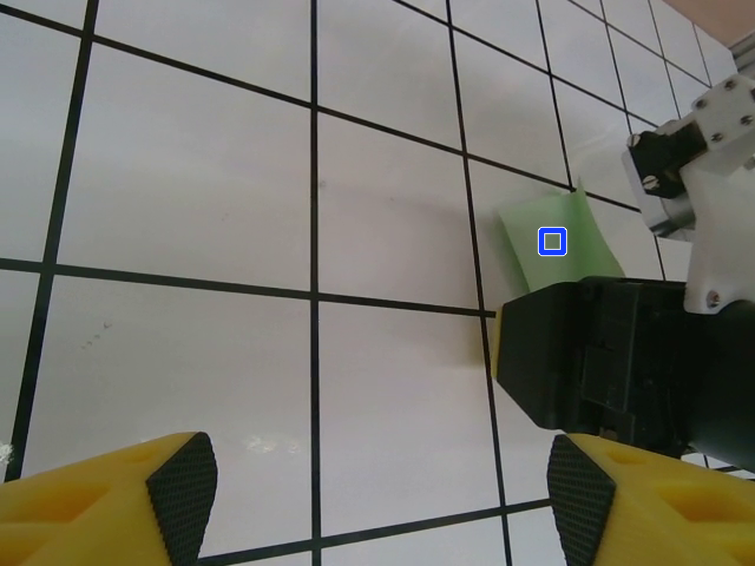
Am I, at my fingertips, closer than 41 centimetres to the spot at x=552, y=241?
yes
